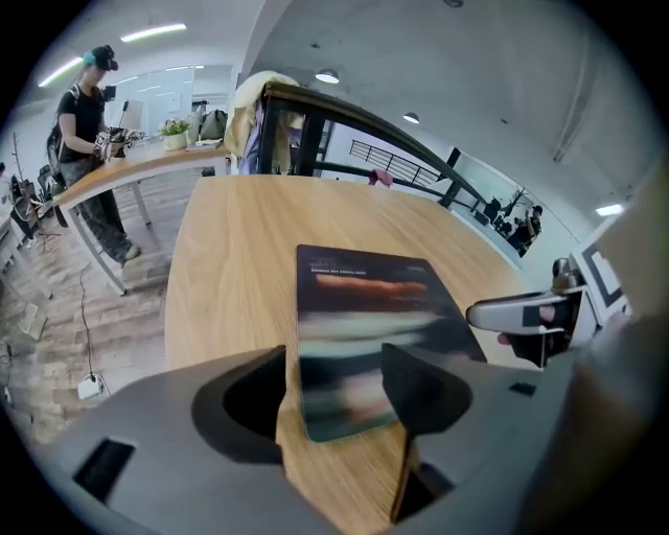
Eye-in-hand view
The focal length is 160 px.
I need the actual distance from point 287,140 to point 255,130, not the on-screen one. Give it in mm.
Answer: 163 millimetres.
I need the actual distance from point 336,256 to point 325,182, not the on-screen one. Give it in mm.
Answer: 343 millimetres.
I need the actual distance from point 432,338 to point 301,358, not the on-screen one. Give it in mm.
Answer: 142 millimetres.
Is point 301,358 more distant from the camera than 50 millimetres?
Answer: Yep.
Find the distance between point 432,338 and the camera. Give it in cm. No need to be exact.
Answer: 15 centimetres.
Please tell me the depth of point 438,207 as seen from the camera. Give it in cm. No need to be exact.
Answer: 76 centimetres.
